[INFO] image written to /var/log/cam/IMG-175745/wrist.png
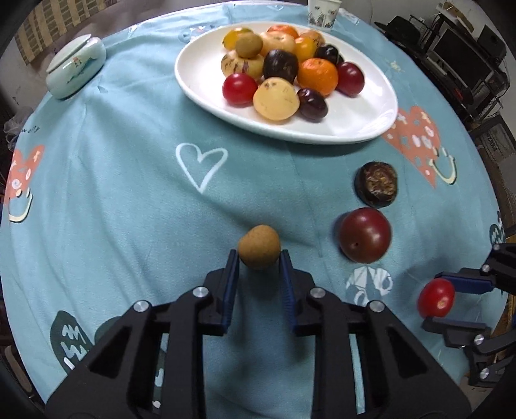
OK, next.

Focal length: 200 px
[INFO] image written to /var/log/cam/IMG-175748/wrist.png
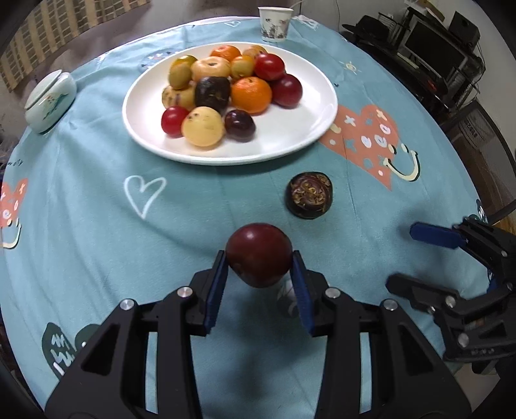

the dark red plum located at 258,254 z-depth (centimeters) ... 10.2
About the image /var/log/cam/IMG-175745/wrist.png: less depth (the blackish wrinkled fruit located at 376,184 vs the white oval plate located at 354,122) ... blackish wrinkled fruit
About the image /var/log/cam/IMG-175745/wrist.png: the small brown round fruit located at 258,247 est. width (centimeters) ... 2.7
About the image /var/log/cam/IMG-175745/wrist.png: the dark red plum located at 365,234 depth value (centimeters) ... 11.1
